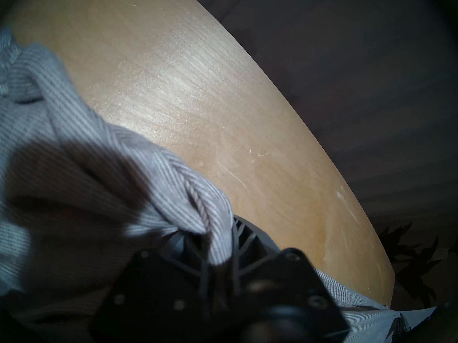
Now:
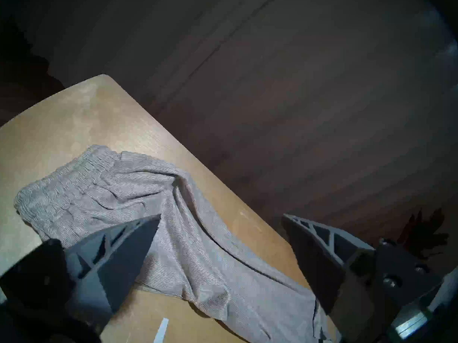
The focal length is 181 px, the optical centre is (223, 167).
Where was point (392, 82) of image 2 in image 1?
out of view
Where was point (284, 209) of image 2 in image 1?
[354, 176]
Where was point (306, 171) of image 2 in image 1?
[398, 132]
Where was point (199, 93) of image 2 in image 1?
[263, 6]
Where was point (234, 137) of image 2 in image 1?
[309, 73]
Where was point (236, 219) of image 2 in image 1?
[333, 207]
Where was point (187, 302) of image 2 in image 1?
out of view
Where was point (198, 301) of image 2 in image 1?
out of view
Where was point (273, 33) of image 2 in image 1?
out of view
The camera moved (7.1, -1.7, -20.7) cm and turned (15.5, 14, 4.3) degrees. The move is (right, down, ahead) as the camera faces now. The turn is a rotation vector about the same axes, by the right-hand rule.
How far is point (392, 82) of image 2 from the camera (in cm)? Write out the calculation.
Same point in image 1: out of view, so can't triangulate
Depth ≈ 65.4 cm
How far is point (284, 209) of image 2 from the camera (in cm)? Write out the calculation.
Same point in image 1: (354, 176)
Lens distortion: too large to triangulate
Depth ≈ 124.5 cm
